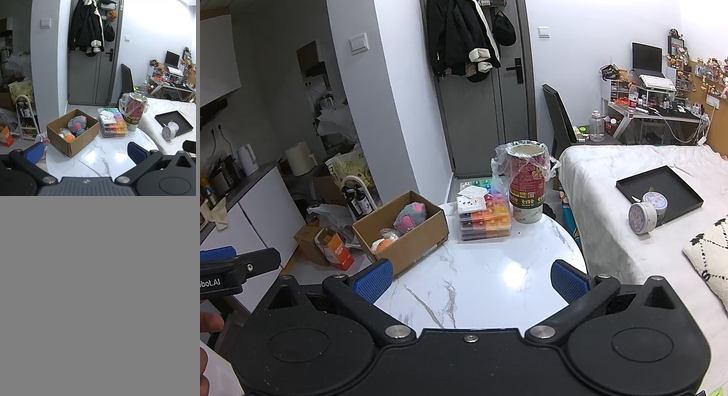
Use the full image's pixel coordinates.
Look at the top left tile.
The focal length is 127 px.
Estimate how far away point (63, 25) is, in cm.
104.6
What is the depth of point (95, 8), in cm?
127.8
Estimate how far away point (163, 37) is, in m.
1.600
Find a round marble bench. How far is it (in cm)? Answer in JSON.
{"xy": [101, 162], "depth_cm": 50.8}
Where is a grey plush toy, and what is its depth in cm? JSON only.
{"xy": [76, 124], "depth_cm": 59.3}
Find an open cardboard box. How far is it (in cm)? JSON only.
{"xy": [84, 135], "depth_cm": 52.3}
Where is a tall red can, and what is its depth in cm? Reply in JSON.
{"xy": [133, 111], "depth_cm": 62.6}
